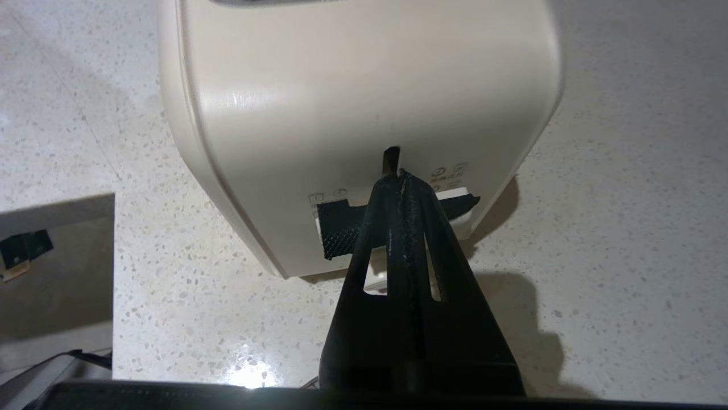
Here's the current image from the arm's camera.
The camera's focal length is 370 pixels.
The surface at (663, 186) has a depth from the camera of twenty-eight centimetres.
The surface at (216, 347) has a depth from the camera of twenty-three centimetres.
Looking at the surface at (620, 316) and the surface at (20, 124), the one further back is the surface at (20, 124).
In this image, the depth of the surface at (235, 279) is roughly twenty-four centimetres.
The estimated depth of the surface at (354, 56) from the camera is ten centimetres.
